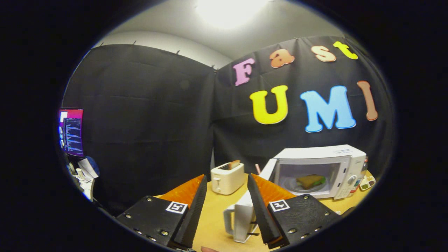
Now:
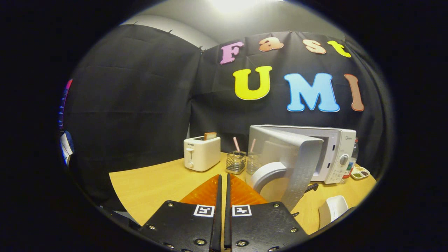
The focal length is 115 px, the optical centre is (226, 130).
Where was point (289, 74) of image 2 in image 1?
[305, 92]
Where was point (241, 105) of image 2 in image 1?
[261, 128]
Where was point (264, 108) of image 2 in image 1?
[284, 131]
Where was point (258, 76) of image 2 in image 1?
[274, 98]
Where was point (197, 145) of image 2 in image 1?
[223, 175]
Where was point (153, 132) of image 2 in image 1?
[179, 158]
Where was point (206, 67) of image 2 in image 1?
[222, 89]
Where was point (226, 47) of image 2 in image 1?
[238, 65]
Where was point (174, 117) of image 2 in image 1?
[197, 143]
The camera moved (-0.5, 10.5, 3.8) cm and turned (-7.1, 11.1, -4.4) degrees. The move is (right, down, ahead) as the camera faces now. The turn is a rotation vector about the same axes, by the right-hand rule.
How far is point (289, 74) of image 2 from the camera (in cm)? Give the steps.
Same point in image 1: (305, 92)
Lens distortion: too large to triangulate
Estimated depth ≈ 58.4 cm
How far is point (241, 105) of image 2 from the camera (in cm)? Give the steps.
Same point in image 1: (261, 128)
Lens distortion: too large to triangulate
Estimated depth ≈ 78.3 cm
